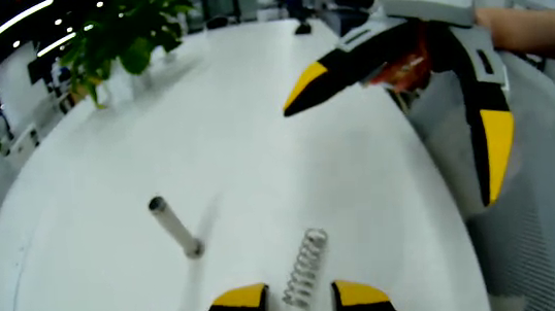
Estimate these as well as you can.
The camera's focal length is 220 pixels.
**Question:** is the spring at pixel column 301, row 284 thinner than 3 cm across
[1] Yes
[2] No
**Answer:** 1

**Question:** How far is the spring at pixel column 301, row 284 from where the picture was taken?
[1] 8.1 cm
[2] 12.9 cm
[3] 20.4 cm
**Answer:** 2

